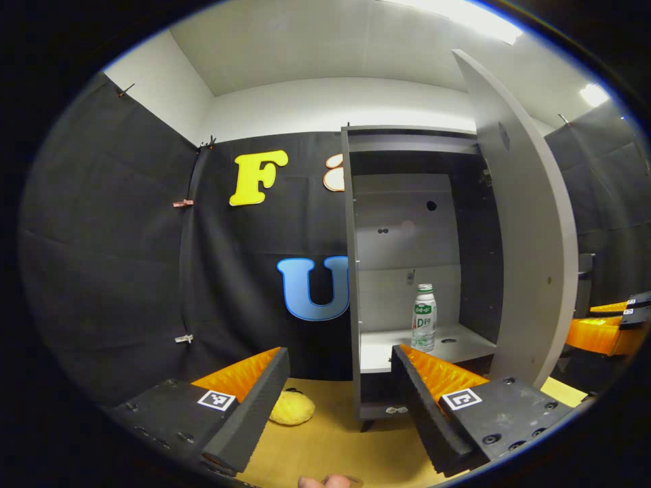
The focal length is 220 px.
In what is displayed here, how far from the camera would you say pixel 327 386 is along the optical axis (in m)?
0.74

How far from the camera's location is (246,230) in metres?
0.91

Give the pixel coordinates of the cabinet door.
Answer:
[534,224]

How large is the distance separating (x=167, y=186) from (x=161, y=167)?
0.358ft

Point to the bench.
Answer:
(340, 440)

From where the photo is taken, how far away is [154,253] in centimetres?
70.1

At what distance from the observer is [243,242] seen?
0.90 metres

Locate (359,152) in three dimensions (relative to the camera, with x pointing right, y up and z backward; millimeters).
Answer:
(79, 249, -470)

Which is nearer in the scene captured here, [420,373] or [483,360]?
[420,373]

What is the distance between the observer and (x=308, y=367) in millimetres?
810

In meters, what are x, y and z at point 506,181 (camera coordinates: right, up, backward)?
(0.381, 0.155, -0.321)

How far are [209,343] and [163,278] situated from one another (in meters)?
0.41

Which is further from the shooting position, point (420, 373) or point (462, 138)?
point (462, 138)

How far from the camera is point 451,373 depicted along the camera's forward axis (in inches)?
3.34

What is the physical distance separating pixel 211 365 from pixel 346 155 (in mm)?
1172

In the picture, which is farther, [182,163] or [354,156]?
[182,163]

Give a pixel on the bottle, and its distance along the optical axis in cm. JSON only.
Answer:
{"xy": [424, 318], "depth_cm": 46.0}

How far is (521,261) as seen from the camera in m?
0.30

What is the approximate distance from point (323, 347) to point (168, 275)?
0.76m

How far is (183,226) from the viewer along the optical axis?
887 millimetres
